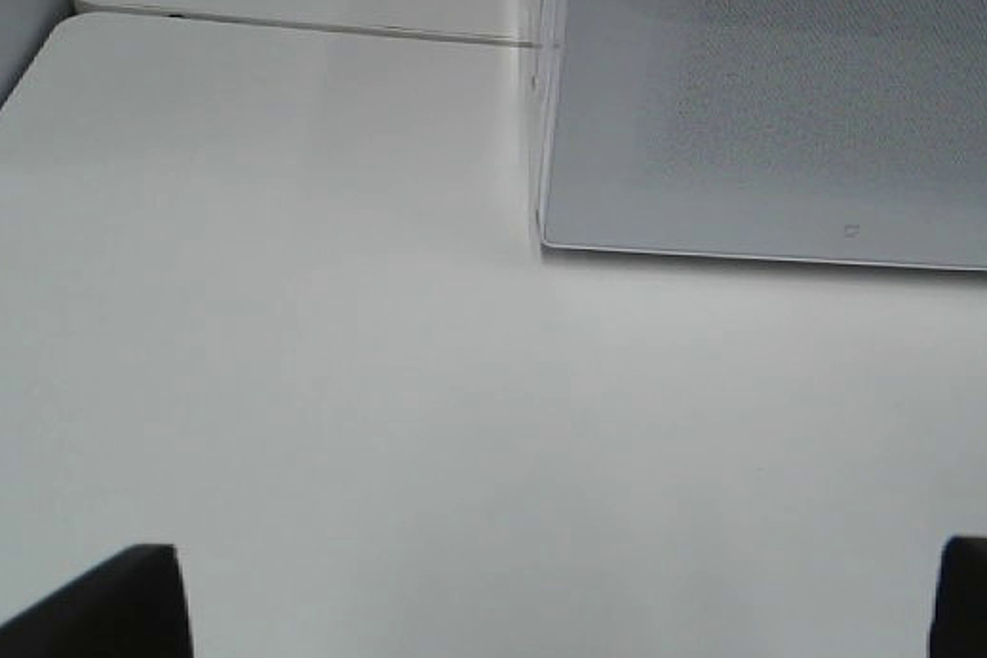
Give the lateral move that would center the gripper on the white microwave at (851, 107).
14.4 cm to the right

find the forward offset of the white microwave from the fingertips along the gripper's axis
37.1 cm

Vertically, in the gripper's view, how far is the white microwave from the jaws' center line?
2.7 cm up

